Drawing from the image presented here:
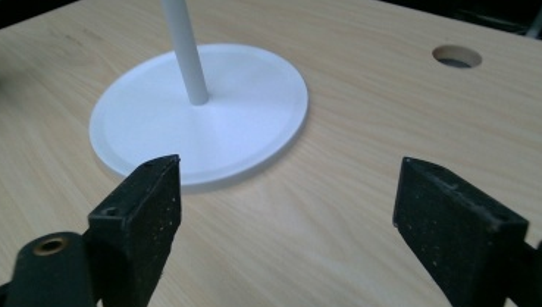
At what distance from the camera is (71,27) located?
0.457m

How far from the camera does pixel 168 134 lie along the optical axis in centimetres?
28.0

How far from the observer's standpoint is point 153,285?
0.253 ft

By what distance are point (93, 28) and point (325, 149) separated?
15.55 inches

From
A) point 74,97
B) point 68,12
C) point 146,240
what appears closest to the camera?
point 146,240

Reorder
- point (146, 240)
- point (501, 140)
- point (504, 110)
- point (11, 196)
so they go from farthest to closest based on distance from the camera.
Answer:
point (504, 110) > point (501, 140) > point (11, 196) > point (146, 240)

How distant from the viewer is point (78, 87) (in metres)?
0.353

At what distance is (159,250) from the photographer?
8.0 cm

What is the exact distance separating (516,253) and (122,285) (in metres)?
0.082

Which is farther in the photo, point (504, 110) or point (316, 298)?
point (504, 110)

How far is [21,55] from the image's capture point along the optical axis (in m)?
0.409

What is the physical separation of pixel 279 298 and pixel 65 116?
28.0cm

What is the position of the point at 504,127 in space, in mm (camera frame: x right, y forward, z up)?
(203, 286, 23)

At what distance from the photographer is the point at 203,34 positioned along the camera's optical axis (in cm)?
41.9

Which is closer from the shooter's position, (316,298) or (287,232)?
(316,298)

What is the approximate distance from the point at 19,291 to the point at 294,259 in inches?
6.97

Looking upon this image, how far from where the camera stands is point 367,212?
233mm

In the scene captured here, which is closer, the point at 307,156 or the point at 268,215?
the point at 268,215

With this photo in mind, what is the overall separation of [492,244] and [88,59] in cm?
45.0

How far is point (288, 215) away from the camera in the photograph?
23.2cm

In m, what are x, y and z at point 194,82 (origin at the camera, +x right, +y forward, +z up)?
(-0.070, 0.287, 0.064)

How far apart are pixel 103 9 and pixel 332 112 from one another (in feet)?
1.383

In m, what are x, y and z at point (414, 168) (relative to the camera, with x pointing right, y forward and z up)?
(0.040, 0.090, -0.004)
